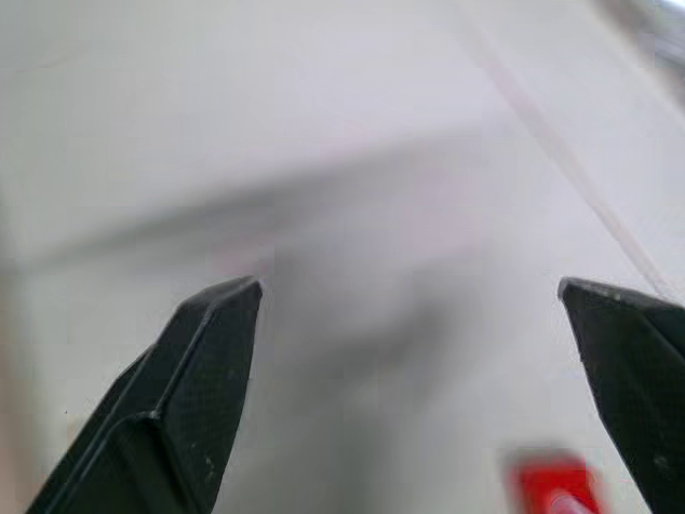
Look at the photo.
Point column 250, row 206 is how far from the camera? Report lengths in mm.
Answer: I'd estimate 164 mm.
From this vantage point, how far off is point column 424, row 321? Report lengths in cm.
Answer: Close to 16.4 cm.
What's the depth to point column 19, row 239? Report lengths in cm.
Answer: The depth is 13.3 cm.
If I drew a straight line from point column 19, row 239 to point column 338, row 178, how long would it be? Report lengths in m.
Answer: I get 0.117 m.
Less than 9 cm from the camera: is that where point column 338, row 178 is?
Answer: no
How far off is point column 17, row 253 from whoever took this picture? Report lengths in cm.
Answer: Somewhere near 13.2 cm.
